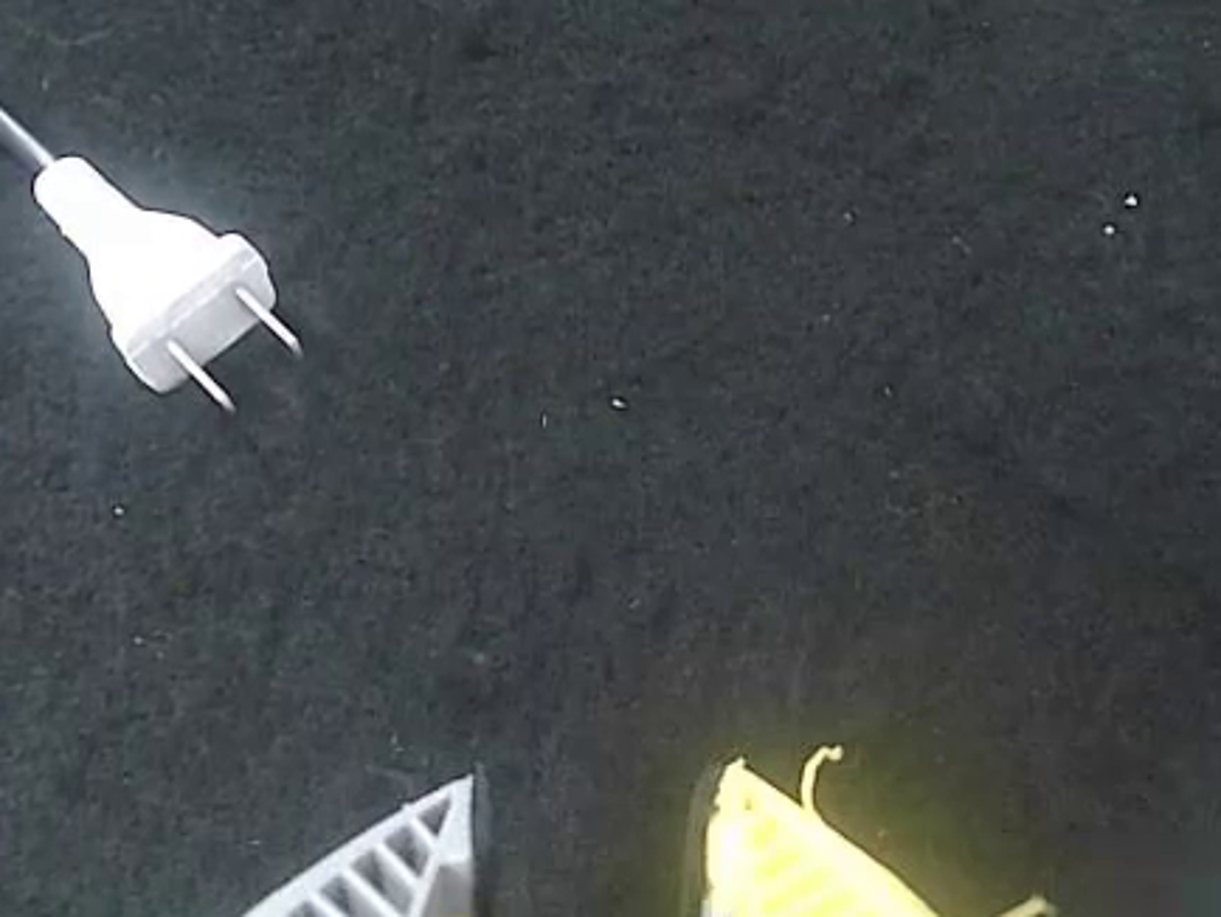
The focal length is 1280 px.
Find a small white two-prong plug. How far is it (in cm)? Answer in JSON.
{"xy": [181, 288], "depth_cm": 18.9}
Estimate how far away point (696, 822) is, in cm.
17.1
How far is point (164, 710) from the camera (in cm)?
17.9
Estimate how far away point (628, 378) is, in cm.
20.1
